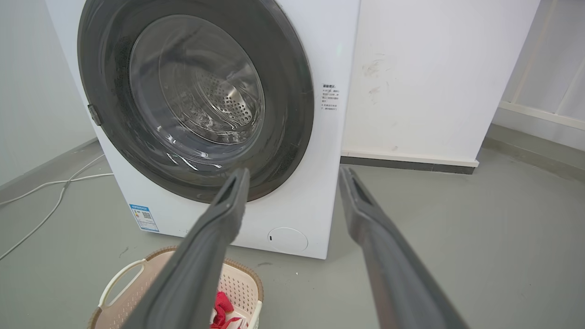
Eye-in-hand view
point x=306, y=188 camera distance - 538 mm
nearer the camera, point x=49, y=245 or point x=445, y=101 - point x=49, y=245
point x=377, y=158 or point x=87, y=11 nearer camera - point x=87, y=11
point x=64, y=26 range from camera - 429 mm
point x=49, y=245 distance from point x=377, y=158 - 1315 mm
